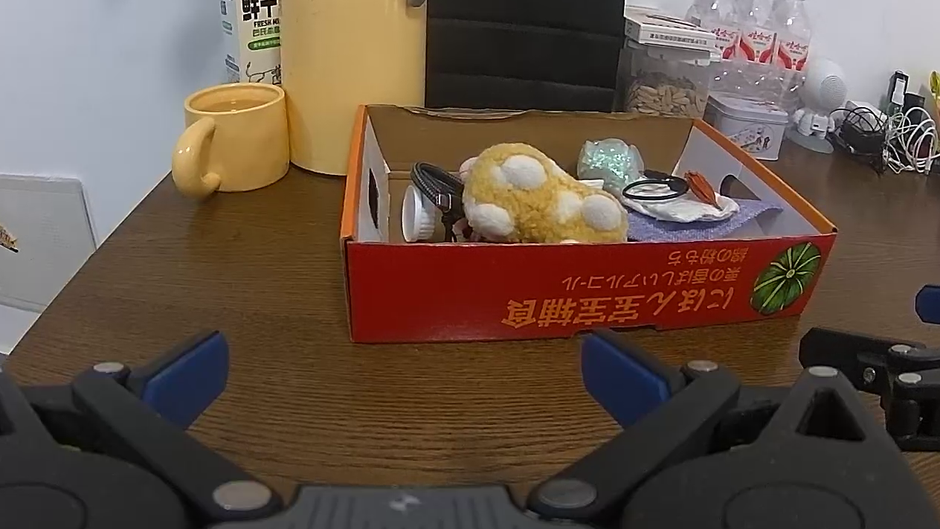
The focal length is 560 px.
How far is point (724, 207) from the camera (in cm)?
33.2
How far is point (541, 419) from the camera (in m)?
0.265
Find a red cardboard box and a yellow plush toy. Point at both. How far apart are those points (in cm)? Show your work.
Red cardboard box: at (407, 292), depth ≈ 29.5 cm
Yellow plush toy: at (519, 198), depth ≈ 30.8 cm
Difference in the image plane ≈ 8.0 cm
Depth difference = 30.8 - 29.5 = 1.3 cm
Straight-line distance = √(difference in the image plane² + depth difference²) = √(8.0² + 1.3²) = 8.1 cm
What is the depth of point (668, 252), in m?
0.288
